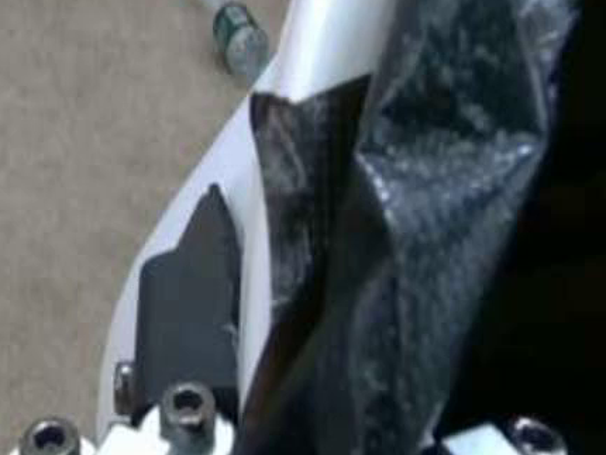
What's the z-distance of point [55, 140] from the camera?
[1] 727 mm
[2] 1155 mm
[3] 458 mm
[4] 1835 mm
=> 1
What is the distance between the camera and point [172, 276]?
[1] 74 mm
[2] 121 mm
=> 2
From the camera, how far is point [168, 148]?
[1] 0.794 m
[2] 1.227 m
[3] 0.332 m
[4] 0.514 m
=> 1
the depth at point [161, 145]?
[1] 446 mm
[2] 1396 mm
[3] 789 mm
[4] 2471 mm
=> 3
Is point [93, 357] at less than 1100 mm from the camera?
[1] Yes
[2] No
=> 1
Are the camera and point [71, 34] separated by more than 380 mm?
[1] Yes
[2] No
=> 1
